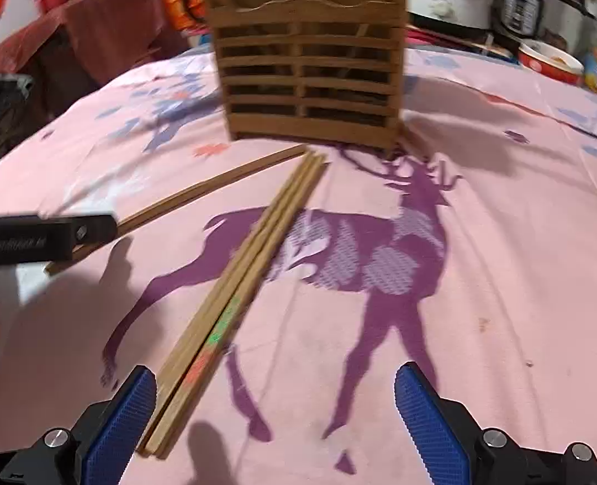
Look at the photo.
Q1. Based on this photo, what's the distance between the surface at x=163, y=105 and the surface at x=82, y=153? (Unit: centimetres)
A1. ~11.5 cm

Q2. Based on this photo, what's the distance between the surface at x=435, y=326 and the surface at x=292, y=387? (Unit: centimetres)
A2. ~6.8 cm

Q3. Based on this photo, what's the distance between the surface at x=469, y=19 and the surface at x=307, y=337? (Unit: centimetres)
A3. ~80.4 cm

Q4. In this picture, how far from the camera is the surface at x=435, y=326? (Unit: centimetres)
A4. ~14.1 cm

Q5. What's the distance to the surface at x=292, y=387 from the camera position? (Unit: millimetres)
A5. ~127 mm

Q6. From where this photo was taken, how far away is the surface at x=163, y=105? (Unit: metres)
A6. ~0.366 m

